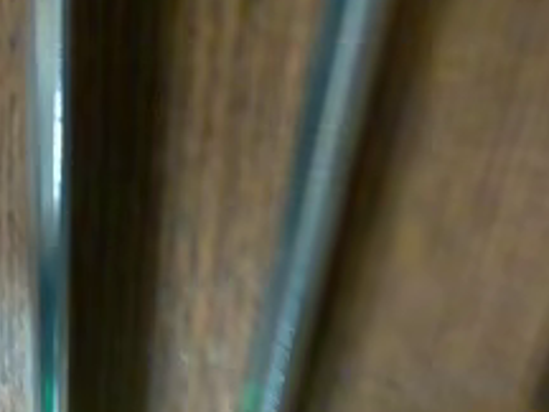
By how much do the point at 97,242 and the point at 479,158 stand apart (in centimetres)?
4.5

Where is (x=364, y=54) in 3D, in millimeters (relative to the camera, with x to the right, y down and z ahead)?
(9, -16, 92)

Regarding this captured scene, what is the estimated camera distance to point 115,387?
0.107 meters

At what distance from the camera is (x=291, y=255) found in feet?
0.332

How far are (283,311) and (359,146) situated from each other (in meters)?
0.023

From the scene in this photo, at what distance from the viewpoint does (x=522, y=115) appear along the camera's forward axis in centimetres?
9.7

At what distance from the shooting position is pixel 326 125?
0.312 ft

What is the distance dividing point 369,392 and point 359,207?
26 millimetres

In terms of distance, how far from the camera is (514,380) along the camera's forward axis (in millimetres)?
110

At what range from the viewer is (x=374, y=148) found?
0.097 metres

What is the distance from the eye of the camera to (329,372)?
0.355 feet

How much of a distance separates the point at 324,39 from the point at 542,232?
0.034 metres

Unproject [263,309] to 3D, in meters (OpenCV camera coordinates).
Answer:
(-0.002, 0.013, 0.104)

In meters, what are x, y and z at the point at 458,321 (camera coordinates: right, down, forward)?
(0.021, 0.014, 0.106)

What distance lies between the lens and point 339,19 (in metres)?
0.091

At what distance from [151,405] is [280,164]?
1.47 inches

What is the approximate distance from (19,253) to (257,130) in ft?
0.108

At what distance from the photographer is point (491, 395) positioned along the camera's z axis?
0.364ft
